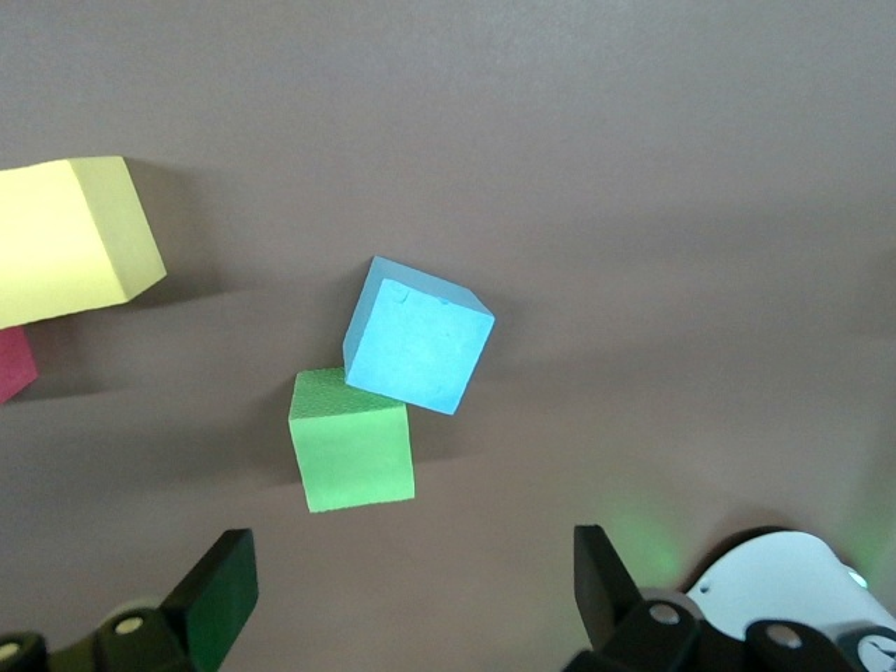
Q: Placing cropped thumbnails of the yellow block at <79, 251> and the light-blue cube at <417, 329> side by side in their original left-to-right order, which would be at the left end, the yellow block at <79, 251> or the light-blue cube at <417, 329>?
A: the yellow block
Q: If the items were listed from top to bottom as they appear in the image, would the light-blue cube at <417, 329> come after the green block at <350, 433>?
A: no
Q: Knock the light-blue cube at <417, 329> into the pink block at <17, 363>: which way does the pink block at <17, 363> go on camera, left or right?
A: left
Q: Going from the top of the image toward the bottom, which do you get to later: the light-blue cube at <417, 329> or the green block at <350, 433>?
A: the green block
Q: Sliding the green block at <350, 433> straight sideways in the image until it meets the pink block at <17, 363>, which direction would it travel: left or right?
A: left
